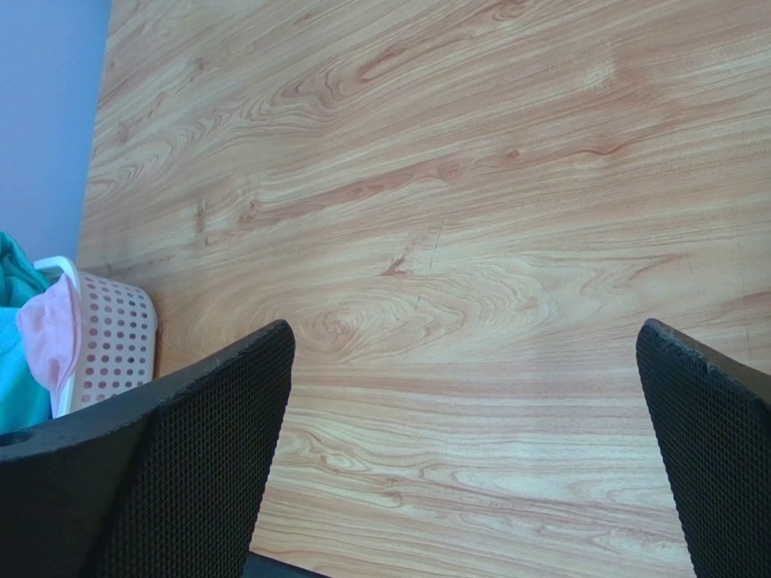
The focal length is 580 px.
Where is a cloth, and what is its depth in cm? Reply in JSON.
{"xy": [47, 317], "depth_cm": 47.4}
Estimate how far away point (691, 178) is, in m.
0.275
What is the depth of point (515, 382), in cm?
31.7
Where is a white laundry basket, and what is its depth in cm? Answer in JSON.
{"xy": [119, 316], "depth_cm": 53.5}
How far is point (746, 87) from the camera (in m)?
0.266
